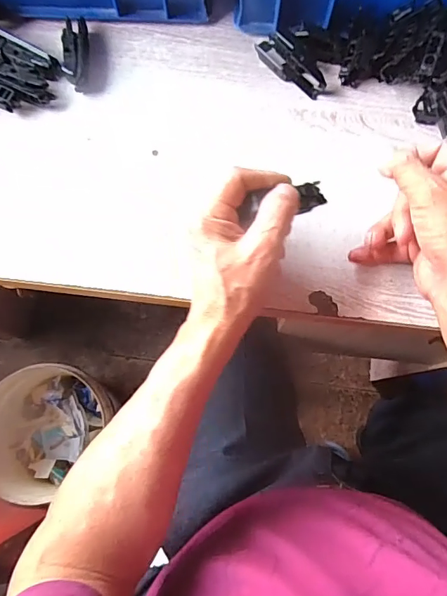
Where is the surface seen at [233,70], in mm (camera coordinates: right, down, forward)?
(10, -227, 425)

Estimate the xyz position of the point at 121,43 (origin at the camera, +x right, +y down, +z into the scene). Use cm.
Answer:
(-10.4, -25.8, 43.3)

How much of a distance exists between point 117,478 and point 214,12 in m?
0.450

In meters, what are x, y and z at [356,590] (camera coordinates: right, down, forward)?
(0.087, 0.192, 0.279)

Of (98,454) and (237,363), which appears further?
(237,363)

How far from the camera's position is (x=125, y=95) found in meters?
0.421

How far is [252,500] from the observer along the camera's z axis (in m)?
0.406

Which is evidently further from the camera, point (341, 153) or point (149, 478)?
point (341, 153)

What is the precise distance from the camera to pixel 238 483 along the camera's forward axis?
458 mm

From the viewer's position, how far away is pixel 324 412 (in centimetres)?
109.9

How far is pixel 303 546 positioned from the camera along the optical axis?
1.056 ft

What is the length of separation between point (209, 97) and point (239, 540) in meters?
0.405

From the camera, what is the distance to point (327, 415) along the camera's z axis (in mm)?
1092

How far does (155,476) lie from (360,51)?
416 mm

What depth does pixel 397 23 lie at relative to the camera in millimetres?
401

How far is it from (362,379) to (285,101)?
864 millimetres

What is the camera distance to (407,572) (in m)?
0.297

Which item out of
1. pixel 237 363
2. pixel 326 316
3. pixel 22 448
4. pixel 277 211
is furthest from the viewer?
pixel 22 448

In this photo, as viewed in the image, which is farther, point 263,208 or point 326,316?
point 326,316

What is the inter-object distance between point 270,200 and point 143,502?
0.236 m

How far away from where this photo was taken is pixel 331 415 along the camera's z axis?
3.565 ft

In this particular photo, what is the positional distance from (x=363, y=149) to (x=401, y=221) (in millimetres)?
112

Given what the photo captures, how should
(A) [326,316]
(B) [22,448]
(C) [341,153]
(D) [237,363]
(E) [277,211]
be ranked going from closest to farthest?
(E) [277,211] < (A) [326,316] < (C) [341,153] < (D) [237,363] < (B) [22,448]
